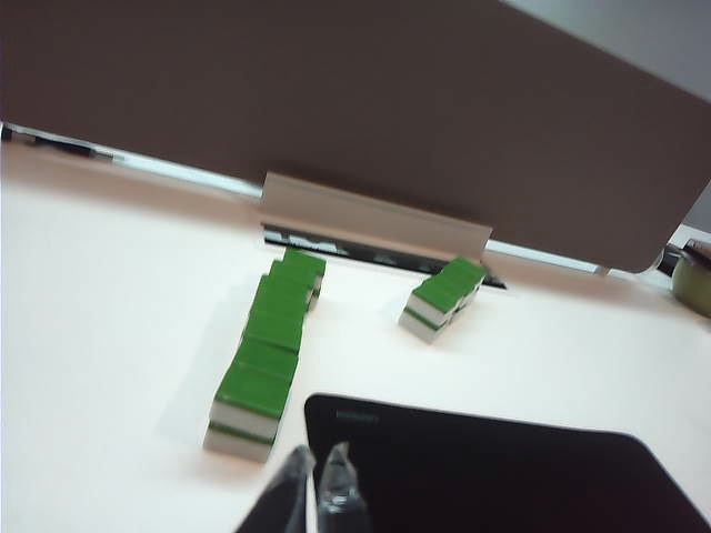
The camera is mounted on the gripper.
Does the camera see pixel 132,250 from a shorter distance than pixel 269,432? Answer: No.
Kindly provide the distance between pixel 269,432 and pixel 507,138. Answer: Roughly 591 mm.
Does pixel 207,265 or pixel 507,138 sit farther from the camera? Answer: Pixel 507,138.
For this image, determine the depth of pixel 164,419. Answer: Roughly 337 mm.
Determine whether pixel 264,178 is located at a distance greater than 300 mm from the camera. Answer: Yes.
